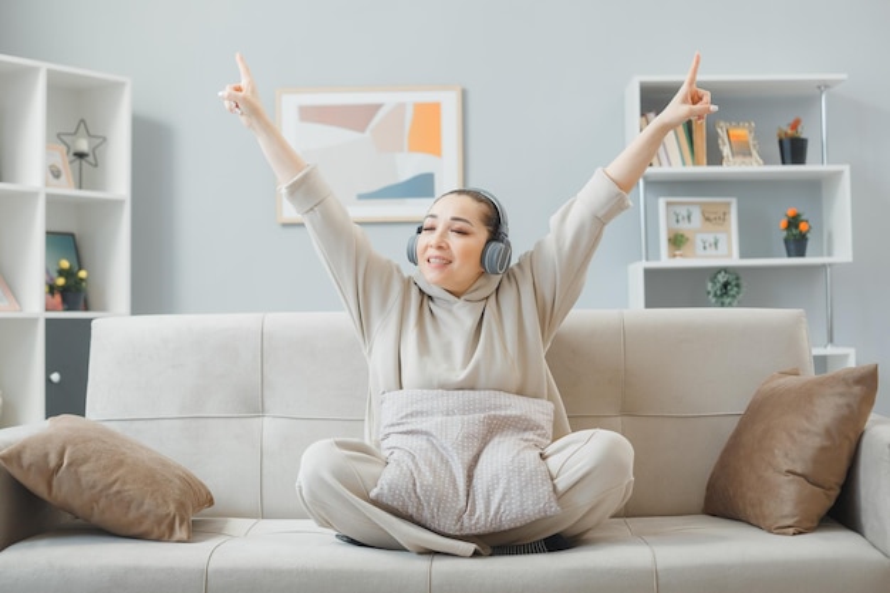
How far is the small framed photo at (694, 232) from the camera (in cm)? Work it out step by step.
Endpoints: (659, 228), (738, 228)
Real size ≈ 29.6 cm
Apparent size = 738 - 659 = 79 px
Focal length ≈ 1020 px
Depth = focal length · real size / apparent size = 1020 · 29.6 / 79 = 382.2 cm
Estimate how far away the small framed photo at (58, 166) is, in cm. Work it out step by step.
Endpoints: (59, 144), (60, 188)
Real size ≈ 16.2 cm
Apparent size = √((60 - 59)² + (188 - 144)²) = 44 px
Depth = focal length · real size / apparent size = 1020 · 16.2 / 44 = 375.5 cm
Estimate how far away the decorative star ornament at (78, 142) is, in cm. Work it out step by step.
Endpoints: (75, 126), (98, 165)
Real size ≈ 17.3 cm
Apparent size = √((98 - 75)² + (165 - 126)²) = 45 px
Depth = focal length · real size / apparent size = 1020 · 17.3 / 45 = 392.1 cm
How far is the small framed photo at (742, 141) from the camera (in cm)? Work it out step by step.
Endpoints: (716, 123), (763, 165)
Real size ≈ 23.2 cm
Apparent size = √((763 - 716)² + (165 - 123)²) = 63 px
Depth = focal length · real size / apparent size = 1020 · 23.2 / 63 = 375.6 cm
